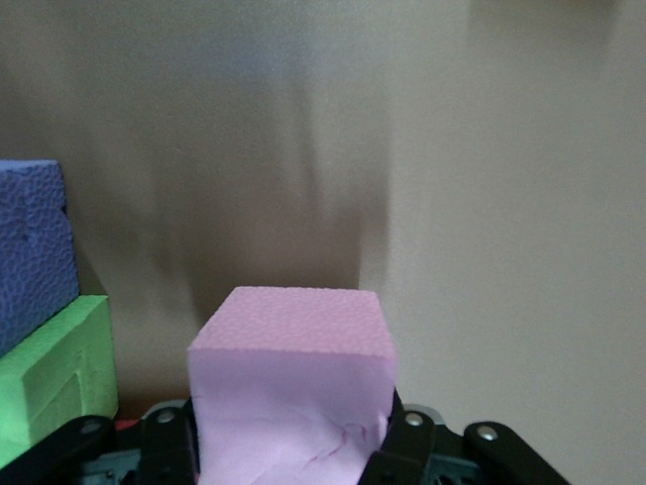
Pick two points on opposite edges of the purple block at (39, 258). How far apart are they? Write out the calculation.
True size ≈ 6.1 cm
Endpoints: (39, 160), (39, 325)
Size in pixels = 325 - 160 = 165 px
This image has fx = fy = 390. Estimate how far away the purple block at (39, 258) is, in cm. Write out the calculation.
Distance = focal length · true size / size in pixels = 390 · 6.1 / 165 = 14.4 cm
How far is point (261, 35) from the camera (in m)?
0.15
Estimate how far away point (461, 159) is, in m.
0.17
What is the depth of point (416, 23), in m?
0.15
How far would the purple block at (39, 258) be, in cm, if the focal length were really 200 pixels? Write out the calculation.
Distance = focal length · true size / size in pixels = 200 · 6.1 / 165 = 7.4 cm
